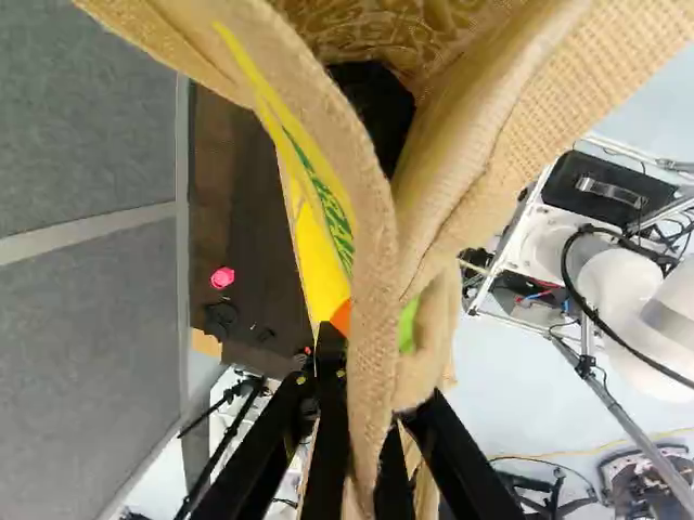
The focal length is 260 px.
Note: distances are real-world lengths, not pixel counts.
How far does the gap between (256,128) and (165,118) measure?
194 millimetres

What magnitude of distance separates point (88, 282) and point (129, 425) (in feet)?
1.722

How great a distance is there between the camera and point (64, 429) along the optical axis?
1.799ft

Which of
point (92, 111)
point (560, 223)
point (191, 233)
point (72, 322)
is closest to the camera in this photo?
point (92, 111)

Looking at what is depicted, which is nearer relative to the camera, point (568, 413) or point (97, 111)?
point (97, 111)

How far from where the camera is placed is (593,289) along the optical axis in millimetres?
489

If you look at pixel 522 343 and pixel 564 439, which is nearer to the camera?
pixel 522 343

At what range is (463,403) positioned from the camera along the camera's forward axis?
1.710 metres

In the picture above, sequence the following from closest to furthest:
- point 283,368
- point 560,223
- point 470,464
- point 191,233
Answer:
point 470,464 → point 560,223 → point 191,233 → point 283,368

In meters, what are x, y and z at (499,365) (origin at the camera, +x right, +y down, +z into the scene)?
(0.855, 0.580, 1.558)

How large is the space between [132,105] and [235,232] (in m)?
0.330

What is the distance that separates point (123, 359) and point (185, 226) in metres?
0.379

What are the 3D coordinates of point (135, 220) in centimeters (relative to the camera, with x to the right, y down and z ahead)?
(-49.3, -10.9, 57.1)

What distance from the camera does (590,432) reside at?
166.5 cm

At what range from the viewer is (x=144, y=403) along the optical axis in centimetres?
79.5

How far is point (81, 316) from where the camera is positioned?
1.698 feet

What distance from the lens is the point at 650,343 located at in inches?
14.32

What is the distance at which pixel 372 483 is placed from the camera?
91 mm

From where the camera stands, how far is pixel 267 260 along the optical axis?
738 mm

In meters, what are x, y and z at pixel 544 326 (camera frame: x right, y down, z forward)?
(0.611, 0.187, 0.841)

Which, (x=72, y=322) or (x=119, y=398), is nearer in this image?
(x=72, y=322)

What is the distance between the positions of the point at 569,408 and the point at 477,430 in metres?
0.586

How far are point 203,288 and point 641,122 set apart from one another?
1.783 meters
